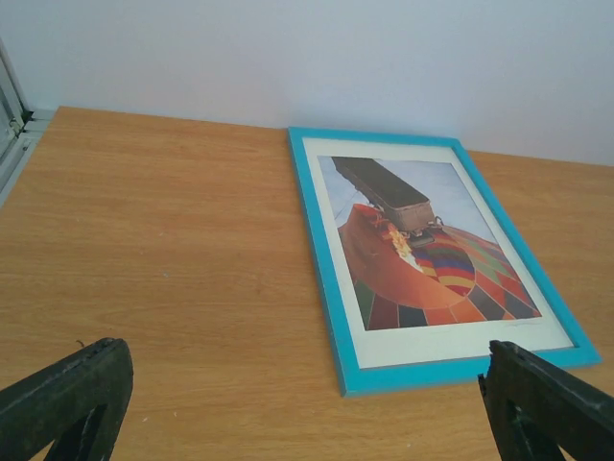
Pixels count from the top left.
Given 40 in, is the surface at <559, 238> nearer the camera than that? (yes/no) -> Yes
Farther one, the surface at <508, 211> or the surface at <344, 329>? -> surface at <508, 211>
So how far away from us is the surface at <418, 61> in this picture in inches? Leave out the unit. -> 23.2
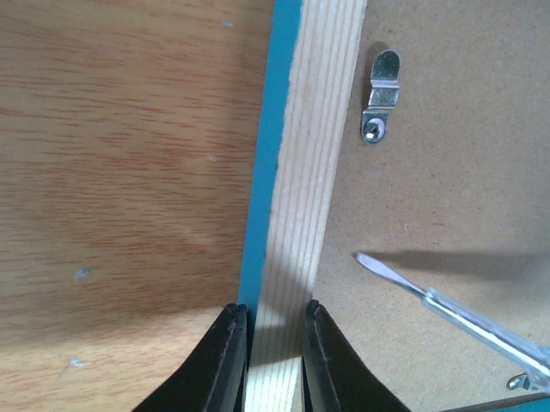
Given 6 in, is the surface at <367, 207> nearer the camera than that? (yes/no) -> Yes
Farther one, the surface at <446, 355> or the surface at <145, 91>? -> surface at <446, 355>
So how far away from us is the surface at <474, 302> in this picture in inches? Leave out the unit. -> 5.6
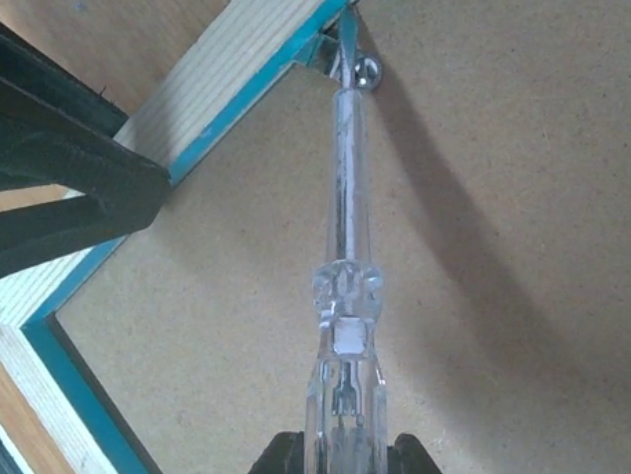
Given 3 in, is the surface at <274, 36> nearer the camera than that? (yes/no) -> No
Farther one, the surface at <80, 140> or the surface at <446, 379>? -> surface at <446, 379>
So how far away from us is the surface at <609, 57> in this picture in inches? Leave out the unit. -> 4.2
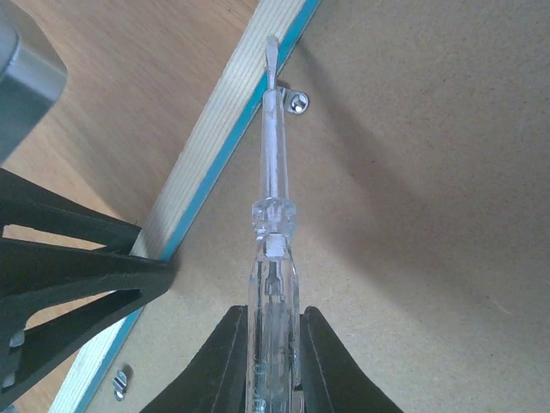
Given 3 in, is the surface at <248, 197> nearer the camera than that? (yes/no) -> No
Farther one, the surface at <60, 169> or the surface at <216, 249>? -> surface at <60, 169>
So how far away from us is the surface at <363, 188> in this picture in inches? Leave out the unit. -> 4.5
